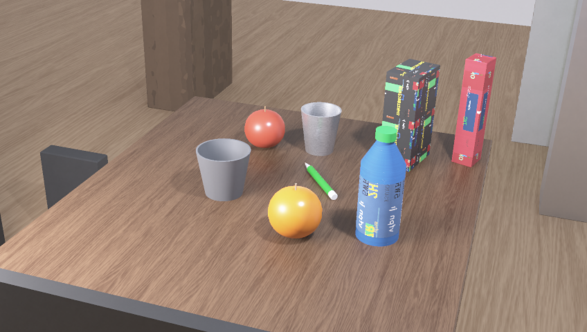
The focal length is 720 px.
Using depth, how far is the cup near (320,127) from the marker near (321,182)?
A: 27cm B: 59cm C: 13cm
C
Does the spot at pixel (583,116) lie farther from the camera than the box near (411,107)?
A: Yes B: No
A
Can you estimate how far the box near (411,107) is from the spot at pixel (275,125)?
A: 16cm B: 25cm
B
